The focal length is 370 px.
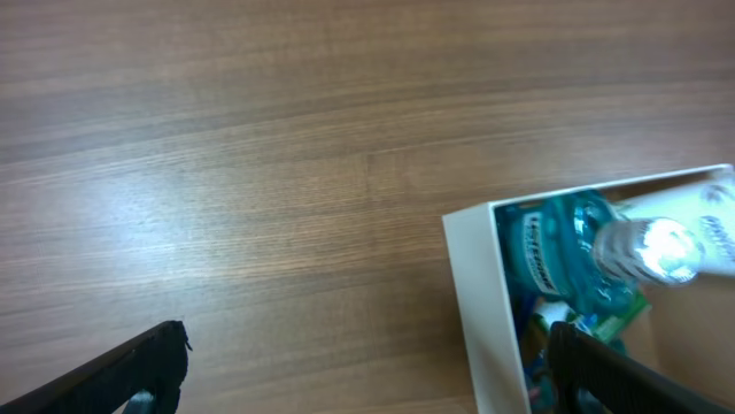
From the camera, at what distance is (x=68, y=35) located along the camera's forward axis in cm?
33.3

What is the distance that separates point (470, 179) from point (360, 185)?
4.10 inches

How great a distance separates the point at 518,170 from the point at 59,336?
0.425m

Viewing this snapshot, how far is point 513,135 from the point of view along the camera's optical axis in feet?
1.182

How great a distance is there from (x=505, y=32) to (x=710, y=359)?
1.107ft

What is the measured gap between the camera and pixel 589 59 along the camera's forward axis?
0.378 metres

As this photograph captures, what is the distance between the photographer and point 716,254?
21.7 cm

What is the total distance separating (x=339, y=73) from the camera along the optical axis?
352mm

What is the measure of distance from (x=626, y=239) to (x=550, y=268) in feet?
0.204

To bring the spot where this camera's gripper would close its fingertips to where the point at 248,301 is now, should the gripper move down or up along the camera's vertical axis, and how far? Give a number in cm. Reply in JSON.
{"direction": "down", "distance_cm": 4.7}

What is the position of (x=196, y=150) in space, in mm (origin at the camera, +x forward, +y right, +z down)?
(331, -152, -52)

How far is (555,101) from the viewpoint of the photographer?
36.9 cm

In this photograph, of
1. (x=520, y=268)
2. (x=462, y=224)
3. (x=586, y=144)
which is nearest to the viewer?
(x=520, y=268)

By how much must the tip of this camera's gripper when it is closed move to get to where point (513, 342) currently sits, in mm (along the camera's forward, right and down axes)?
(138, 93, 51)

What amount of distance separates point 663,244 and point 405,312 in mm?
204

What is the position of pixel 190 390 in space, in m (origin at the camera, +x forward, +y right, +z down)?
(0.307, -0.148, 0.151)

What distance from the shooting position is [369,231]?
1.102 ft

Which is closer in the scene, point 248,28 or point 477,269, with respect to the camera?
point 477,269

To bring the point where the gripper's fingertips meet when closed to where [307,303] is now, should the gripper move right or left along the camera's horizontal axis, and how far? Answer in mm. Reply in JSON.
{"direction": "left", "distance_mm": 52}

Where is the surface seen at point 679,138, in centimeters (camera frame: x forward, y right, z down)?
(37.7, 31.8, -7.1)

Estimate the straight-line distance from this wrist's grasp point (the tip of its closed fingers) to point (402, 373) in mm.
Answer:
256

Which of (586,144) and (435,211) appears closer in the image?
(435,211)

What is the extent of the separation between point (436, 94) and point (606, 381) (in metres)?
0.320

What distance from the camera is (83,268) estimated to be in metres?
0.311

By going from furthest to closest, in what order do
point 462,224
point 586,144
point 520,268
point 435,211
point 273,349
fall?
point 586,144 → point 435,211 → point 273,349 → point 462,224 → point 520,268

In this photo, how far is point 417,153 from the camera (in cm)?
34.9

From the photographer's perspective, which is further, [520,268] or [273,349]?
[273,349]
